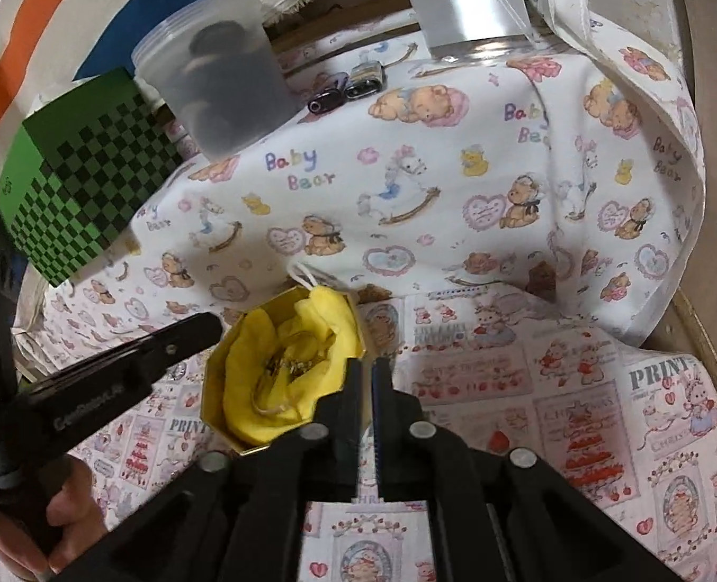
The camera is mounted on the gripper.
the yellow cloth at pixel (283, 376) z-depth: 20 centimeters
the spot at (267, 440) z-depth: 16 centimeters
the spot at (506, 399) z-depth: 16 centimeters
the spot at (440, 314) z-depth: 22 centimeters
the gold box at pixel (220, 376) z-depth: 22 centimeters
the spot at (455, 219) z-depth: 18 centimeters
